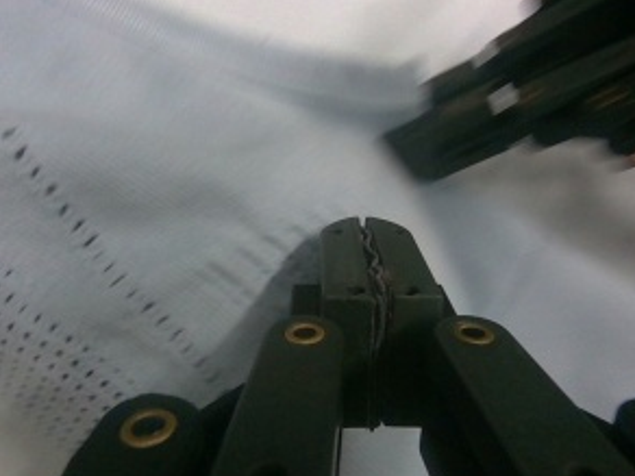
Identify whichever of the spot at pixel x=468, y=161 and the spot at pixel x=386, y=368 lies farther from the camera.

the spot at pixel x=468, y=161

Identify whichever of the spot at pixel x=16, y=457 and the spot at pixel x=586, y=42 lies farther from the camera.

the spot at pixel x=586, y=42

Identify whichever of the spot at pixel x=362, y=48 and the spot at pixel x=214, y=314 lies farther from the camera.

the spot at pixel x=362, y=48

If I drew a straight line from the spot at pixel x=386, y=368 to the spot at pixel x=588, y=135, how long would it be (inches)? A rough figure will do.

4 inches

